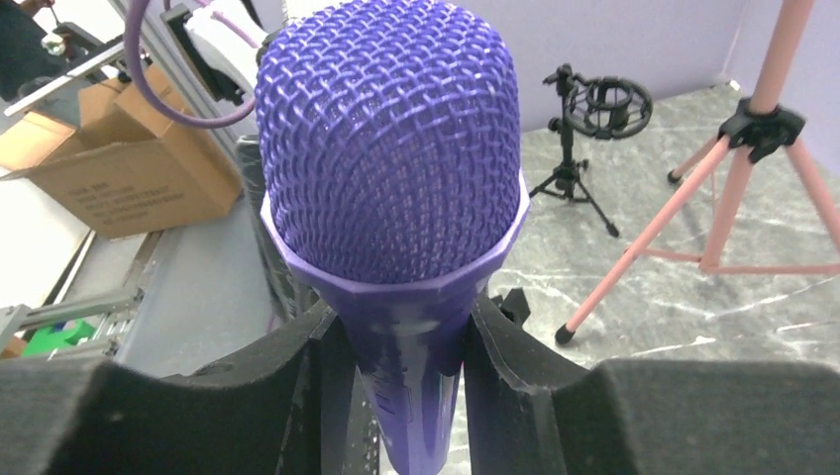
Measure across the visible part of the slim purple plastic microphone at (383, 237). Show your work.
Real size: about 4.5 cm
Opposite edges: (276, 244), (518, 230)
Size in the image = sqrt((518 - 276)^2 + (244 - 230)^2) = 242 px
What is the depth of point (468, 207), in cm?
7.0
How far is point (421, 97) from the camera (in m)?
0.06
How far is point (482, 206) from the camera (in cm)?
7.2
